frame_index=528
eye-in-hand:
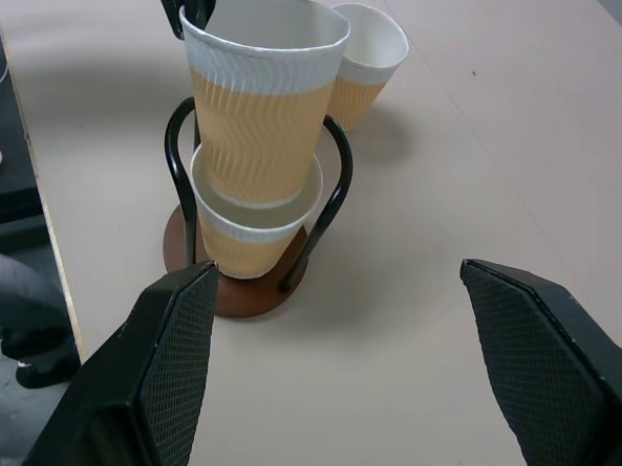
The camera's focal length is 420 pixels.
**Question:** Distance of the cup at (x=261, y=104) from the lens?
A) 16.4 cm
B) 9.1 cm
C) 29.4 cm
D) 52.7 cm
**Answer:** A) 16.4 cm

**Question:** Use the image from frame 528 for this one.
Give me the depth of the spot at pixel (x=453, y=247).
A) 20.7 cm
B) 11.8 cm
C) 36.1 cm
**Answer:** C) 36.1 cm

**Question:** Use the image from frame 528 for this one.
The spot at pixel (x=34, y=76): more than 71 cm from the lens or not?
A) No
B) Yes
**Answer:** A) No

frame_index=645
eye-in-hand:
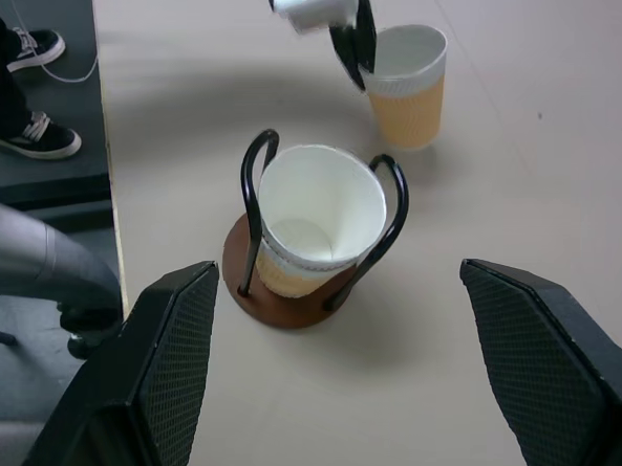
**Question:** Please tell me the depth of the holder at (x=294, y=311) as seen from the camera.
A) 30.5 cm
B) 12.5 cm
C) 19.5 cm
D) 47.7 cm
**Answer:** A) 30.5 cm

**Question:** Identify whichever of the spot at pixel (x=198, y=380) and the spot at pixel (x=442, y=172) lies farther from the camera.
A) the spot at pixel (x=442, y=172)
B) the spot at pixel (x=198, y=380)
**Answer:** A) the spot at pixel (x=442, y=172)

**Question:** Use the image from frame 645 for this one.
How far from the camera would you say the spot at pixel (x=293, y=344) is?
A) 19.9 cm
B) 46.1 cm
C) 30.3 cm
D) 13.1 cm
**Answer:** C) 30.3 cm

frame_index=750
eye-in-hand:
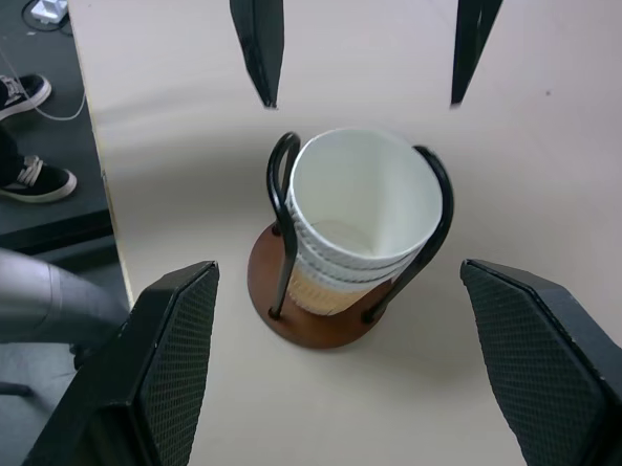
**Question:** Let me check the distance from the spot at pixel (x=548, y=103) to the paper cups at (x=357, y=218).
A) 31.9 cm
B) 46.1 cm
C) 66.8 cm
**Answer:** A) 31.9 cm

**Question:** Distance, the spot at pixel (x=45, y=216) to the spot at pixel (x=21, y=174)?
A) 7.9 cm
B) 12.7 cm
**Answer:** B) 12.7 cm

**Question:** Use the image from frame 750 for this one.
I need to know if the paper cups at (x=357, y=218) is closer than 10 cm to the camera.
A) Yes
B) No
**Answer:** B) No

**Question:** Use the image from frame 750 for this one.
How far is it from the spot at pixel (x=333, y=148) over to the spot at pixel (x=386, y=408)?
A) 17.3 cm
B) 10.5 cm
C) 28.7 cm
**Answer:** A) 17.3 cm

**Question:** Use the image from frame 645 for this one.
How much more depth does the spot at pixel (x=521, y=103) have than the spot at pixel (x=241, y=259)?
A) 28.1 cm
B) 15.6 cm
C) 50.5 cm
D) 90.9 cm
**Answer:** B) 15.6 cm

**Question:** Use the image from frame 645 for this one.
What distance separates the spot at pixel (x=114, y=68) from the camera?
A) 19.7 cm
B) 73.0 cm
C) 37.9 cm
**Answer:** C) 37.9 cm

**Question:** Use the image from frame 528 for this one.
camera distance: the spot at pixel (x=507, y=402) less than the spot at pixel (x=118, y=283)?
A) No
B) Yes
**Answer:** B) Yes

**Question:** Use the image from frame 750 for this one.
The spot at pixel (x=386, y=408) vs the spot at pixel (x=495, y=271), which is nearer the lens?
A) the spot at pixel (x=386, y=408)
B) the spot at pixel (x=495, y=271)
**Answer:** B) the spot at pixel (x=495, y=271)

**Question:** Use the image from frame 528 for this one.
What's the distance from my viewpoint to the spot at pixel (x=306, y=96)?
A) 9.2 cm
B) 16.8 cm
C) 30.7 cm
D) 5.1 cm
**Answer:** B) 16.8 cm

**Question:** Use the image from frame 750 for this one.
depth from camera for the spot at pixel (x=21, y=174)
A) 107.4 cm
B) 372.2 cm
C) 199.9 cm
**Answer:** A) 107.4 cm

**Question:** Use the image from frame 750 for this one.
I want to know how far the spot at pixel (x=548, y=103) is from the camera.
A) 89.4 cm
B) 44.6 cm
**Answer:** B) 44.6 cm

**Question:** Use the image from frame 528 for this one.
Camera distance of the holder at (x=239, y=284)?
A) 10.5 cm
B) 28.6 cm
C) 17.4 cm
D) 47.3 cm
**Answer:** B) 28.6 cm

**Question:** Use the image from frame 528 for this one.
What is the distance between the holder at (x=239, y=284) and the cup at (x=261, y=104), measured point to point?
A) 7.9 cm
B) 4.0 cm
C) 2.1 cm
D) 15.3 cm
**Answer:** D) 15.3 cm

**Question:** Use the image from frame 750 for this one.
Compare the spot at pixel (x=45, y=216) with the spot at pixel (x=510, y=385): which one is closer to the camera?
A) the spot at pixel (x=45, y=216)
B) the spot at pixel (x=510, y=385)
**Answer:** B) the spot at pixel (x=510, y=385)

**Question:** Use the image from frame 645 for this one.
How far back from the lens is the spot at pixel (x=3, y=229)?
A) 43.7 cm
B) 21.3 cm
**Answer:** A) 43.7 cm

